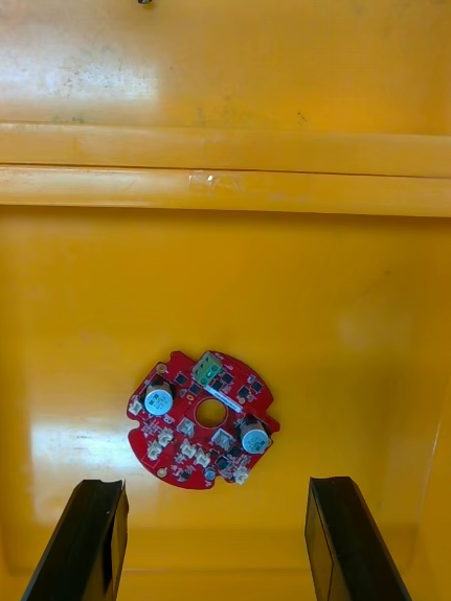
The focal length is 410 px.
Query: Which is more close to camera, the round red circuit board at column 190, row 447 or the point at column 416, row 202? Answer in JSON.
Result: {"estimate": "point at column 416, row 202"}
